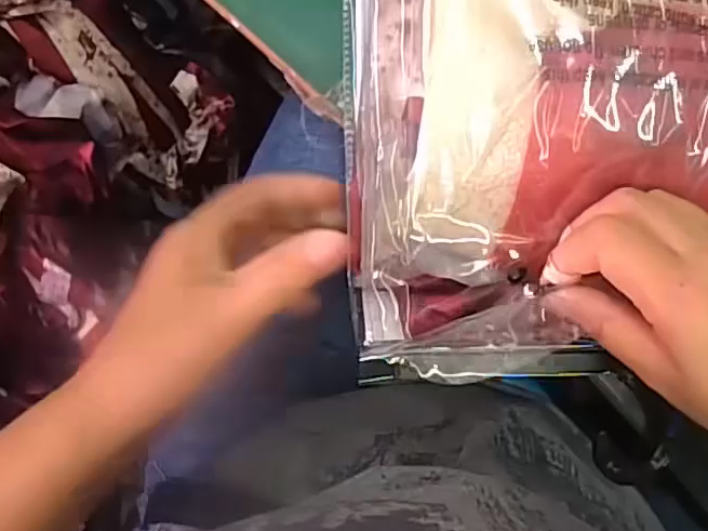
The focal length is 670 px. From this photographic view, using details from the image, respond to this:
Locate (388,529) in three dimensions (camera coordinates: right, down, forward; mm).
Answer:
(9, 72, 174)

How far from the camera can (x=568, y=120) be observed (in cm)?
26.0

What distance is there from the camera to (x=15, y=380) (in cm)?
49.5

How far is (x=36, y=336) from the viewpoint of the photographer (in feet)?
1.64

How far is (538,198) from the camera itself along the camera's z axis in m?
0.28

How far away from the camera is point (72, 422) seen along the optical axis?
259mm

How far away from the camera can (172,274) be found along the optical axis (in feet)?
0.91

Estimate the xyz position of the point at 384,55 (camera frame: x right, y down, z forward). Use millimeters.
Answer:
(12, -95, 290)

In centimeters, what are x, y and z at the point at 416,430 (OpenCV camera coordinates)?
(3.3, 8.7, 34.4)

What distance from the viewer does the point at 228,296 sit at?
0.26 m

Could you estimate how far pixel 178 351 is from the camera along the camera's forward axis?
0.26m

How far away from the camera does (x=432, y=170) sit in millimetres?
277
